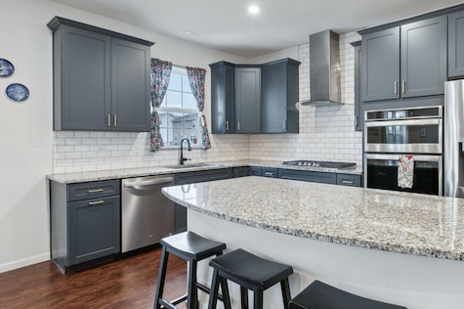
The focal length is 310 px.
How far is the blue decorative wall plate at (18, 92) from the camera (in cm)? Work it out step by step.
Opposite edges: (5, 92), (29, 92)
Physical span ~ 24.1 cm
Span in pixels = 29 - 5 = 24 px
Depth = focal length * physical span / span in pixels = 310 * 24.1 / 24 = 311.3 cm
